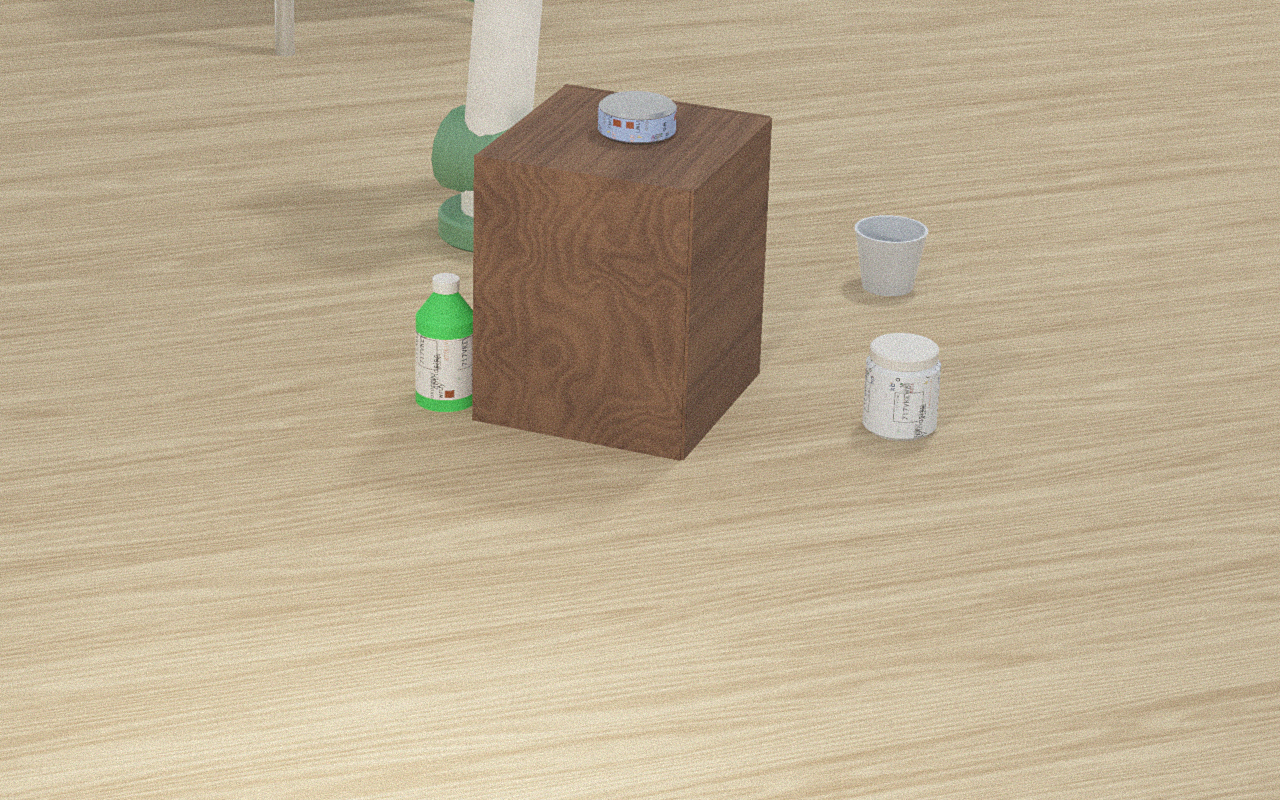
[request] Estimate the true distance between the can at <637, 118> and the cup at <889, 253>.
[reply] Around 0.54 metres.
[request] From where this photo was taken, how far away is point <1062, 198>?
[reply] Somewhere near 4.15 metres.
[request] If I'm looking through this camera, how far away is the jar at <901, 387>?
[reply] About 3.43 metres from the camera.
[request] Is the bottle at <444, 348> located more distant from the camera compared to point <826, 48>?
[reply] No.
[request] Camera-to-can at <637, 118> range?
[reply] Around 3.37 metres.
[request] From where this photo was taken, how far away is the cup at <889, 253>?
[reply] 3.80 metres or so.
